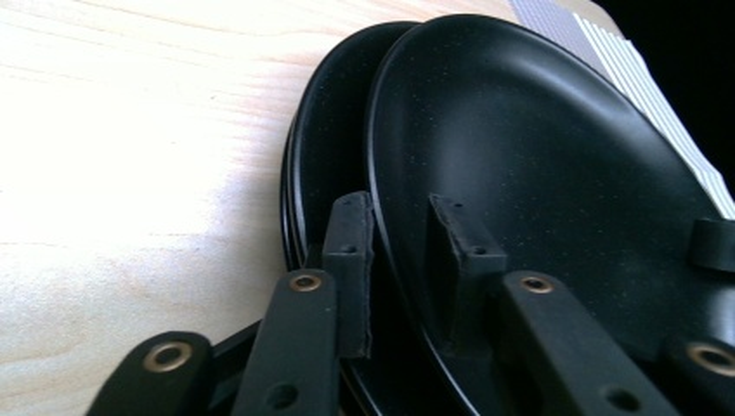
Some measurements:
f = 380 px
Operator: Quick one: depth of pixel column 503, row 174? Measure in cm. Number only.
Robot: 18.4
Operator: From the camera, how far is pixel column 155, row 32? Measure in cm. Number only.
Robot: 14.8
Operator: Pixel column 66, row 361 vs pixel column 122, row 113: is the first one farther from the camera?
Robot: no
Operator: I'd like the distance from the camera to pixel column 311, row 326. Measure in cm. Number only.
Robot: 6.0
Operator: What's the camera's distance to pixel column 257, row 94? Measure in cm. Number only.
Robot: 16.1
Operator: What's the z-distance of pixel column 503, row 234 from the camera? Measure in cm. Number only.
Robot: 17.2
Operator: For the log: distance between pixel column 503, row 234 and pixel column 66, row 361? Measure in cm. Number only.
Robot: 16.0
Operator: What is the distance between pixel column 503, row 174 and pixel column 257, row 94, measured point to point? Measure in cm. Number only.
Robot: 12.0
